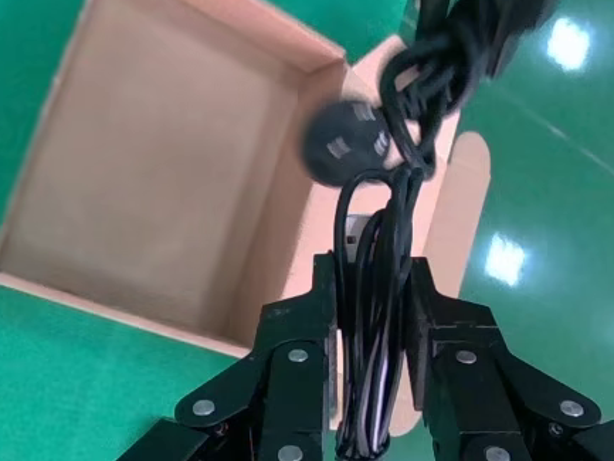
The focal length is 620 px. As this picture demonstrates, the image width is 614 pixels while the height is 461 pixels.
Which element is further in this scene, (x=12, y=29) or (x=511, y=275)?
(x=511, y=275)

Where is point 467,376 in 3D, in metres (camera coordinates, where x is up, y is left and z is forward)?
(-0.025, -0.027, 0.101)

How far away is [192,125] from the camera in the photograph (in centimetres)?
47.2

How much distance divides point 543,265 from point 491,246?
87mm

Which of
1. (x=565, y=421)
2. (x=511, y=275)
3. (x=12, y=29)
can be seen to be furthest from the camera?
(x=511, y=275)

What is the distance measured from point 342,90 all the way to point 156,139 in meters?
0.145

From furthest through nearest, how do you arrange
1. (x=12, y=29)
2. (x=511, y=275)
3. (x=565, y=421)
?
(x=511, y=275) > (x=12, y=29) > (x=565, y=421)

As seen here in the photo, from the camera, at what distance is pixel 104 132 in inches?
17.37

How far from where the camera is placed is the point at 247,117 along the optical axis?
1.625ft

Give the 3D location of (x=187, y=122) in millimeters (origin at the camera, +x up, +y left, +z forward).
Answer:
(79, 88, 472)

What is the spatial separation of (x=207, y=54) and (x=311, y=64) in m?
0.084

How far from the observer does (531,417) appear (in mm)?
96

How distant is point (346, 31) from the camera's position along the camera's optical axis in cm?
54.7

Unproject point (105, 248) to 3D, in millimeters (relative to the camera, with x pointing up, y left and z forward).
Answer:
(-13, 140, 437)

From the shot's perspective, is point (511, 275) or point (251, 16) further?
point (511, 275)

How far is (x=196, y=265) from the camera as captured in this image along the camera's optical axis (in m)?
0.469

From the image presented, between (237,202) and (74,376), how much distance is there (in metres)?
0.173

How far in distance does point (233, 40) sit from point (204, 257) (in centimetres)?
16.9

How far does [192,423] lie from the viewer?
0.094 metres

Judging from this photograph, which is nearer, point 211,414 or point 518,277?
point 211,414

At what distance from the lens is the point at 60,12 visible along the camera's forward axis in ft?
1.420

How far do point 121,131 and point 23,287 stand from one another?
13.5 centimetres

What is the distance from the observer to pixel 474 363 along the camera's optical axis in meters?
0.105
